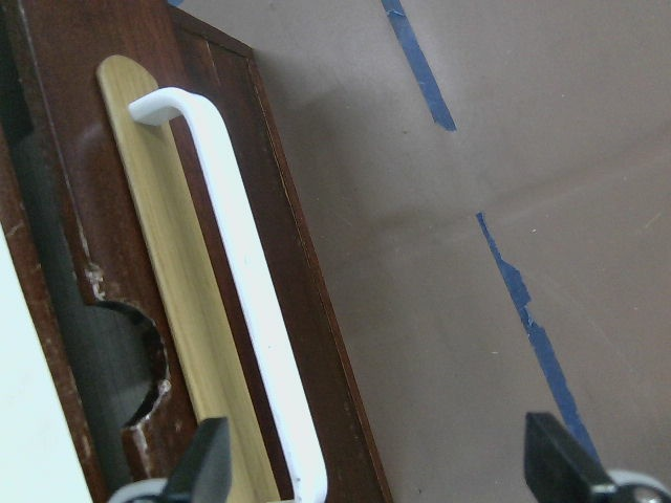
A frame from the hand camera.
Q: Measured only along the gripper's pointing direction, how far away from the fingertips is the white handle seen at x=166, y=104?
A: 2.4 centimeters
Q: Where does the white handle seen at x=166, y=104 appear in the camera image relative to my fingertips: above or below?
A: above
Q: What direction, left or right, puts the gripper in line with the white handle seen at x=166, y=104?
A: left
